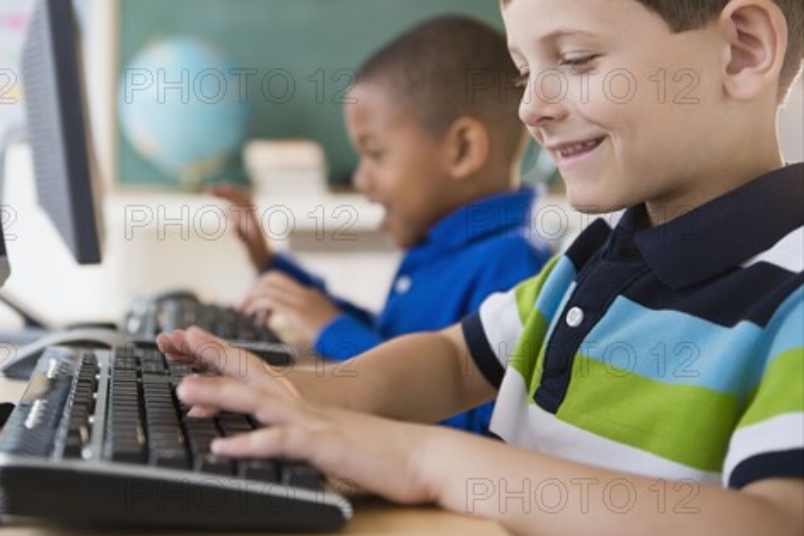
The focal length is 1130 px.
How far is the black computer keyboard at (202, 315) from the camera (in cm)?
147.7
